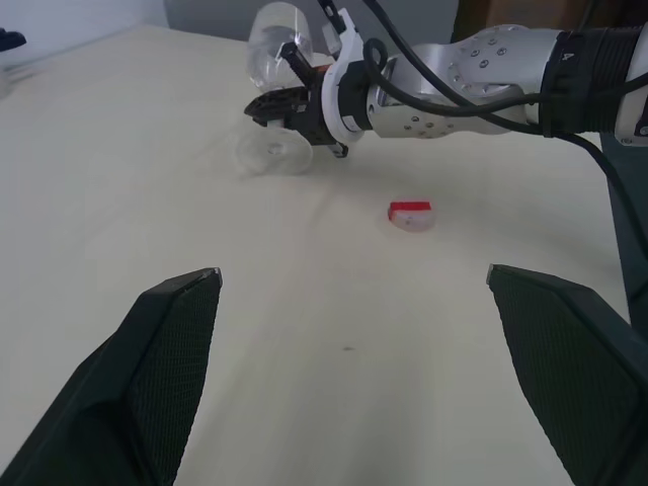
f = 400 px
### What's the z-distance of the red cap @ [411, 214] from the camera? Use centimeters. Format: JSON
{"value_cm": 33.9}

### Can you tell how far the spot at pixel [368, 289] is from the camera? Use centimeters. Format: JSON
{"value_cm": 27.7}

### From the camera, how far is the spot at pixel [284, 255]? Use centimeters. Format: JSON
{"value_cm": 30.1}

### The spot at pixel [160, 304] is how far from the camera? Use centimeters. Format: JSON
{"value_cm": 7.3}

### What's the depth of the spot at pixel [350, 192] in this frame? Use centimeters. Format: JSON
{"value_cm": 36.2}

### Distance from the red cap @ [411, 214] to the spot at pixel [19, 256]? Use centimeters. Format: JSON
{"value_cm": 30.6}

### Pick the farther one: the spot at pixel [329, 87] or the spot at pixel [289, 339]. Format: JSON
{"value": "spot at pixel [329, 87]"}

